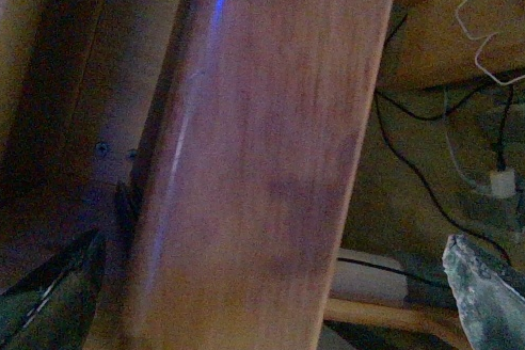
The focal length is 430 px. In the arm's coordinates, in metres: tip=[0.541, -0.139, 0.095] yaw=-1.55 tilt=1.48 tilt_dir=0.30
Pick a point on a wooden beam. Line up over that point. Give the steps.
Wooden beam: pixel (258, 142)
Going straight down, the gripper lands at: (273, 247)
Error right in the image ≈ 0.020 m, ignoring height (the point only appears left of the landing spot because of the viewpoint)
Error up in the image ≈ 0.013 m
Image right, in the arm's axes = (cos(yaw), sin(yaw)) = (cos(-1.55), sin(-1.55)) = (0.021, -1.000)
Image up, in the arm's axes = (-sin(yaw), cos(yaw)) = (1.000, 0.021)
Move = error right · image right + error up · image up = 0.020 · (0.021, -1.000) + 0.013 · (1.000, 0.021) = (0.013, -0.020) m
Target = tip + move = (0.541, -0.139) + (0.013, -0.020) = (0.554, -0.159) m
Distance to move = √(0.013² + (-0.020)²) = 0.024 m
Lined up before the move (within 0.02 m)? 0.024 ≥ 0.02, so no
